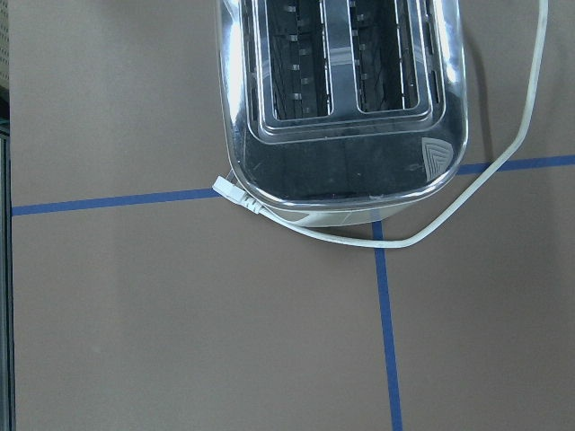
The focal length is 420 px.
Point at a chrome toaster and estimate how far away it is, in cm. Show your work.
Pixel: (341, 100)
Endpoints: (223, 114), (467, 114)
Apparent size = 467 − 223 = 244 px
Physical size ≈ 14.9 cm
Distance from the camera = focal length × physical size / apparent size = 420 × 14.9 / 244 = 25.6 cm
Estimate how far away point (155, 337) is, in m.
0.434
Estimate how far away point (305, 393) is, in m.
0.418
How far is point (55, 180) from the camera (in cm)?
45.7
